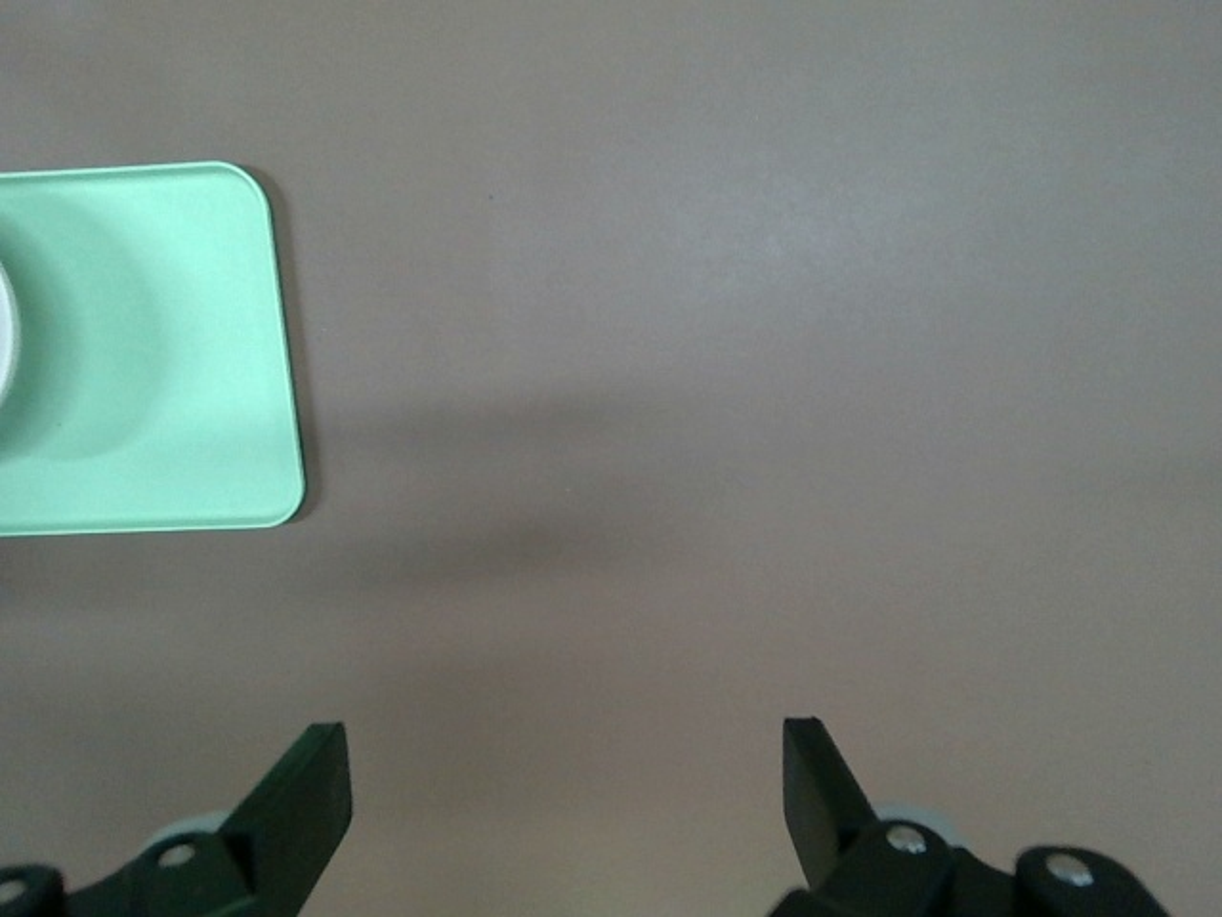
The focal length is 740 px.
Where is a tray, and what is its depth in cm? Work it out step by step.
Pixel: (149, 419)
Opposite edges: (139, 167), (152, 529)
Span in the image = √((152 − 139)² + (529 − 167)²) = 362 px
Real span ≈ 27.0 cm
Distance = focal length × real span / span in the image = 740 × 27.0 / 362 = 55.2 cm
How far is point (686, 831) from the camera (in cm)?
61.2
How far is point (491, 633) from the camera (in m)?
0.585
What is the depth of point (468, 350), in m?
0.541
